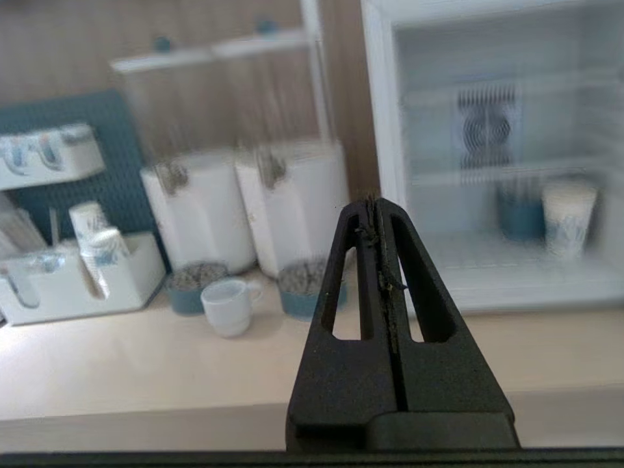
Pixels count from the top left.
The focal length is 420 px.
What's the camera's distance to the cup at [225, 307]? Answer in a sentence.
Along the camera's viewing axis, the cup at [225, 307] is 67.5 cm out.
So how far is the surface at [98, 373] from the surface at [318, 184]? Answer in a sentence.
Taking depth into account, the surface at [98, 373] and the surface at [318, 184] are 46.9 cm apart.
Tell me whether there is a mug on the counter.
Yes, there is.
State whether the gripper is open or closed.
The gripper is closed, with its fingertips together.
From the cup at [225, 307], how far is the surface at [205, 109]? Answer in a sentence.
From the cup at [225, 307] to the surface at [205, 109] it is 37.9 cm.
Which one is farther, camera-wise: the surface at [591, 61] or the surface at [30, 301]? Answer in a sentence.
In this photo, of the surface at [591, 61] and the surface at [30, 301], the more distant one is the surface at [30, 301].
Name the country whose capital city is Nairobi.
Nairobi is the capital of Kenya.
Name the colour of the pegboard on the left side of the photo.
Dark blue-teal.
